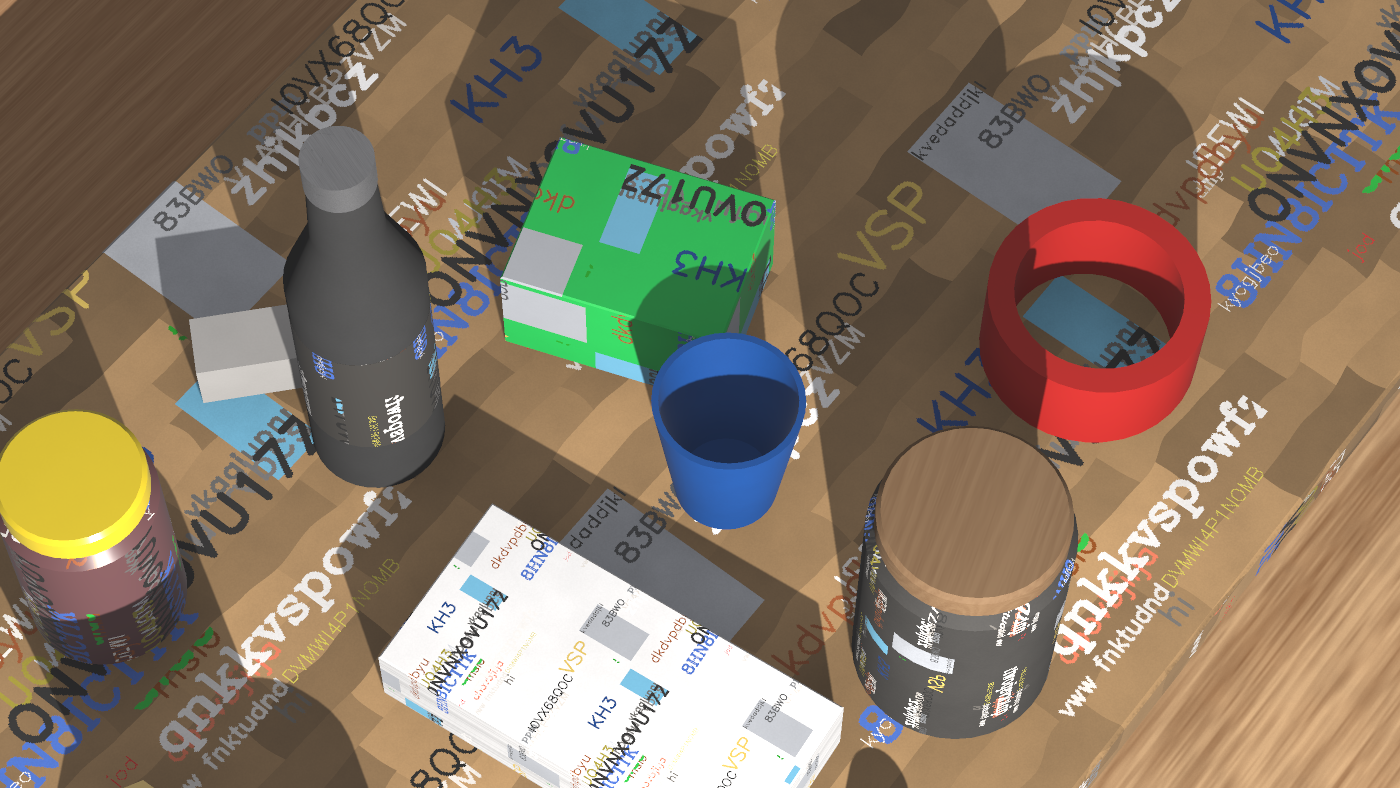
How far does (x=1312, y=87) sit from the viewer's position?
1.686 metres

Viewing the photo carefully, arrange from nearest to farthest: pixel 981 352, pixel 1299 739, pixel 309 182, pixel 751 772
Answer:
pixel 309 182 → pixel 751 772 → pixel 981 352 → pixel 1299 739

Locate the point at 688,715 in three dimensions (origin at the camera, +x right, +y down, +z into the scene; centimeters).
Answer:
(-0.5, 13.5, 149.0)

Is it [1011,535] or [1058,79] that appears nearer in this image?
[1011,535]

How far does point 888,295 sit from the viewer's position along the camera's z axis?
1.631 metres

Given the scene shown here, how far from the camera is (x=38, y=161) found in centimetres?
193.3

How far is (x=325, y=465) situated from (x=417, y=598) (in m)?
0.078

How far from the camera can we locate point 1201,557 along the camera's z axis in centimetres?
156.9

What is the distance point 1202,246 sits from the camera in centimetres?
164.4

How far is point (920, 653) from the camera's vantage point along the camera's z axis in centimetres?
145.3

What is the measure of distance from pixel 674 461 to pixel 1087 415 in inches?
7.54

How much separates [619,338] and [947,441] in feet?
0.655

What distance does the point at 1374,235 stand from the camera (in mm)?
1648

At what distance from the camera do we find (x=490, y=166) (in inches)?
65.41

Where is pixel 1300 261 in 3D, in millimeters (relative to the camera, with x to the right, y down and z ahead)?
(278, -61, 1641)

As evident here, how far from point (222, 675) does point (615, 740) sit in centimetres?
18.2

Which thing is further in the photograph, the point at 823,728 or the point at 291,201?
the point at 291,201
